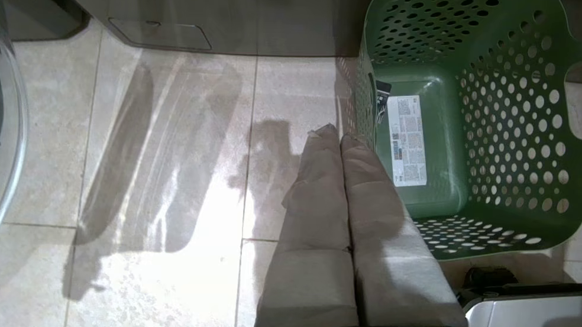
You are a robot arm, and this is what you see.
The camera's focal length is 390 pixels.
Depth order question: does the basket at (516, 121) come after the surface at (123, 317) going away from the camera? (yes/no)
no

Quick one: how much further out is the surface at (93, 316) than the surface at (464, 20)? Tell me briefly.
My estimate is 15.4 centimeters.

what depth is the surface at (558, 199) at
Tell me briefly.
Maybe 51.4 centimeters.

